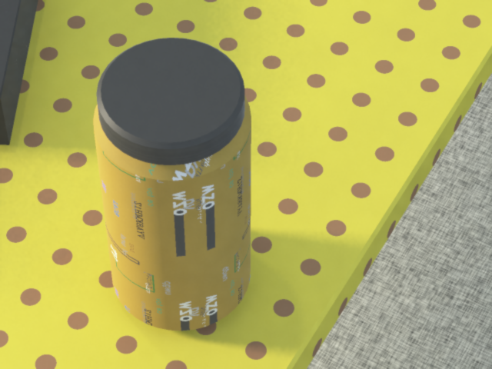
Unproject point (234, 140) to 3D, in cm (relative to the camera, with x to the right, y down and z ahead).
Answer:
(-0.5, -1.9, 66.1)

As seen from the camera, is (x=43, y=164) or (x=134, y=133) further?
(x=43, y=164)

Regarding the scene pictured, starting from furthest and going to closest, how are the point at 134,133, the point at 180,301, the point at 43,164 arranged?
the point at 43,164, the point at 180,301, the point at 134,133

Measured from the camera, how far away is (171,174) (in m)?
0.651

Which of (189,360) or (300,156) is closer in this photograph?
(189,360)

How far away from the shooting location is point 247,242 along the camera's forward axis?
0.732 metres

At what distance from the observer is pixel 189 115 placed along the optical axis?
0.648 meters

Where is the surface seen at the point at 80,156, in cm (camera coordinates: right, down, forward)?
(-9.0, -1.5, 82.3)

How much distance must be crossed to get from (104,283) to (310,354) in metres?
0.112

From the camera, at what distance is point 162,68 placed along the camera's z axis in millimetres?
665

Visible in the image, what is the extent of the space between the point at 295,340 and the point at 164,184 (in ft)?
0.451

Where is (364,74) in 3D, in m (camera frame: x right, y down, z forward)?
(0.067, -0.063, 0.860)

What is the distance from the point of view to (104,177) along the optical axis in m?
0.680

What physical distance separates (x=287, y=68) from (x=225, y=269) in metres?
0.181

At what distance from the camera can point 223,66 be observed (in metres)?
0.665

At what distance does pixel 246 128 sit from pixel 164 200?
4.8 cm

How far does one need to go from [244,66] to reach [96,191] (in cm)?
12.0

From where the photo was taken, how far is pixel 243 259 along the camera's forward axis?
0.733 metres

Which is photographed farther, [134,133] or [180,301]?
[180,301]

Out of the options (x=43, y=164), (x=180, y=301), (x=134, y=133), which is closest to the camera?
(x=134, y=133)

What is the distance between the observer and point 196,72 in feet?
2.176

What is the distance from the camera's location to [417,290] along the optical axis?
5.418 ft

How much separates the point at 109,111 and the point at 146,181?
3.4 cm
